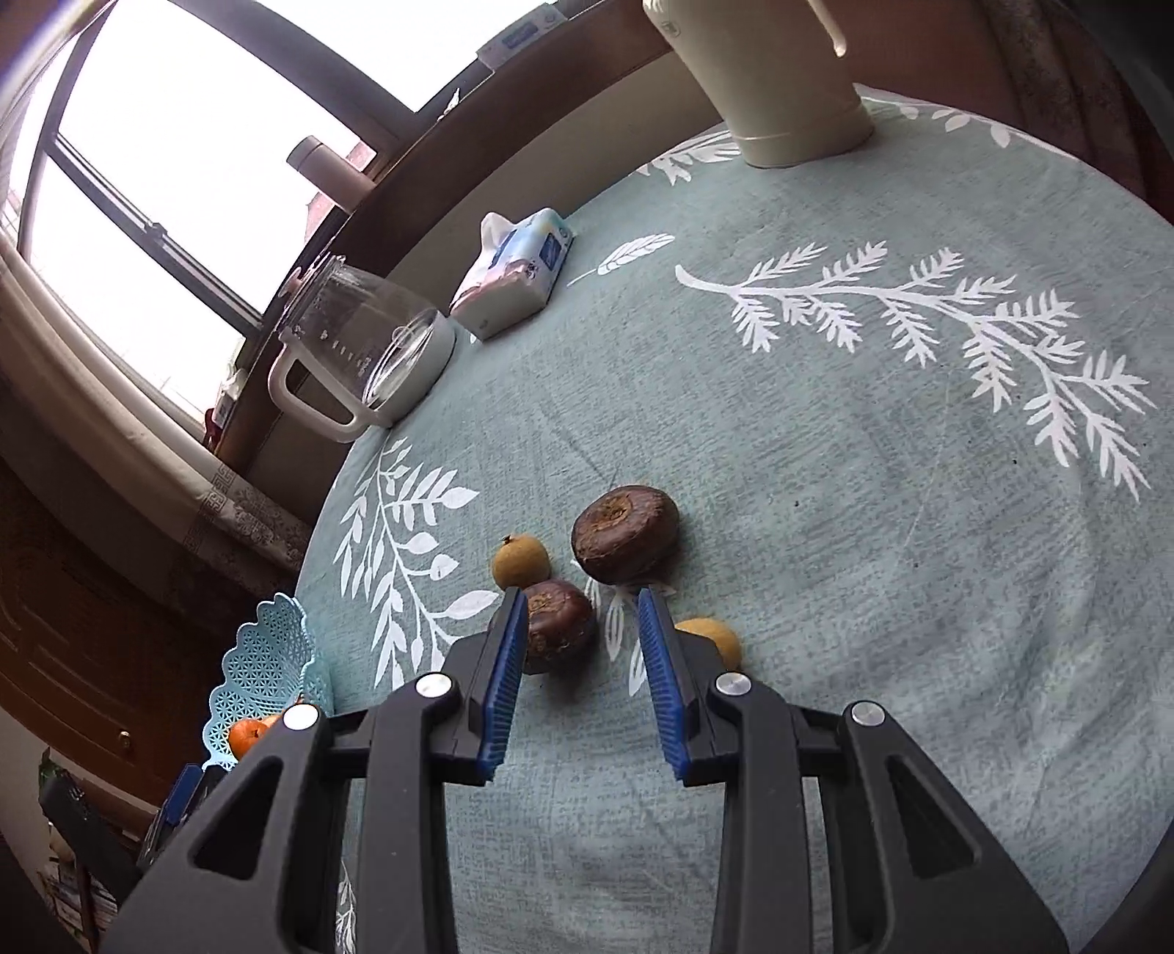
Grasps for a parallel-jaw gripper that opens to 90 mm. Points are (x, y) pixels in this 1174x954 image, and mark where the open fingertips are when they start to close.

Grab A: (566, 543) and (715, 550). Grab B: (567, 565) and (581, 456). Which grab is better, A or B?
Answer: A

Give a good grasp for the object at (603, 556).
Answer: [[626, 610], [633, 479]]

